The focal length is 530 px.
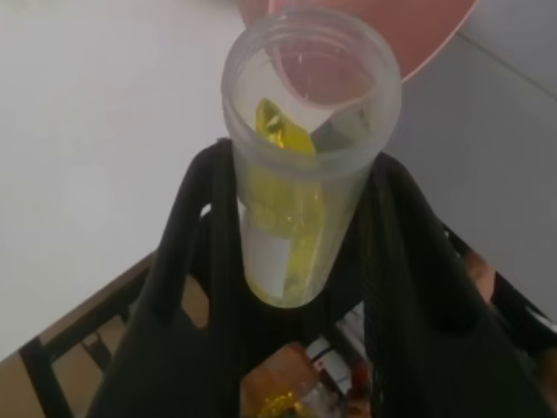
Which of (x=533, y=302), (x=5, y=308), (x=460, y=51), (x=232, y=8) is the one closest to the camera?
(x=232, y=8)

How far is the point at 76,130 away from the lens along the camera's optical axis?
27.2 centimetres

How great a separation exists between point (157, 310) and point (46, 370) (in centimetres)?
87.4

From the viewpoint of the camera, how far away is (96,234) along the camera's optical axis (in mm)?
340

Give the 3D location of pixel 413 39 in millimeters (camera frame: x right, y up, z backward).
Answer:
(75, 94, -291)

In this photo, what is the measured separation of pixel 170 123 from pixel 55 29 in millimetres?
96

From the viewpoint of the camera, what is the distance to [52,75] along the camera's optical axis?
241mm

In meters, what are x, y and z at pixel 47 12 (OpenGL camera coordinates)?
(-0.100, 0.085, -0.218)

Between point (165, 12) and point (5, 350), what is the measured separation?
26.7 centimetres

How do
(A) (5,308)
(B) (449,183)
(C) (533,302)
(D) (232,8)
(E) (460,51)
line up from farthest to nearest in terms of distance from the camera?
(B) (449,183) → (C) (533,302) → (E) (460,51) → (A) (5,308) → (D) (232,8)

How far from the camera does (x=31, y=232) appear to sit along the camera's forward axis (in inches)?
11.98

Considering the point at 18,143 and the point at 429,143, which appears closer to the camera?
the point at 18,143

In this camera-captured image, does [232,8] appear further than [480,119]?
No

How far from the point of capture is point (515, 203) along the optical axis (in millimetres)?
475

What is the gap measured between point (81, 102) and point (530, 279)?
41.5cm

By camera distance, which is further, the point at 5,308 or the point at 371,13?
the point at 5,308

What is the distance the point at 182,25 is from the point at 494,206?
1.152 ft

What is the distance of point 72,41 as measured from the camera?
0.23 meters

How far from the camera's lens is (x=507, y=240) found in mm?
495

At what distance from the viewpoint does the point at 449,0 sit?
0.935 feet

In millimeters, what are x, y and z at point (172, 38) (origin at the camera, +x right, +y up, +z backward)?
(-55, 89, -267)

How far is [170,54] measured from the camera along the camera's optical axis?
27.4 cm

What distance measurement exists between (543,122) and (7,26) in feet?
1.27
